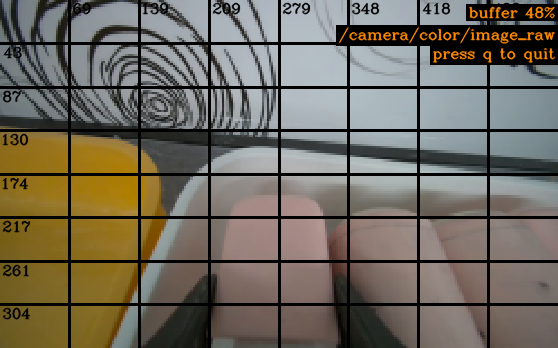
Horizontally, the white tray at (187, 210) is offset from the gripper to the left.
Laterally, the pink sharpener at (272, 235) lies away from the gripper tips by 0.1 centimeters to the left.
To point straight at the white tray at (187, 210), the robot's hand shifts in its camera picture up.
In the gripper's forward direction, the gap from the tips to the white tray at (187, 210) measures 2.9 centimeters.
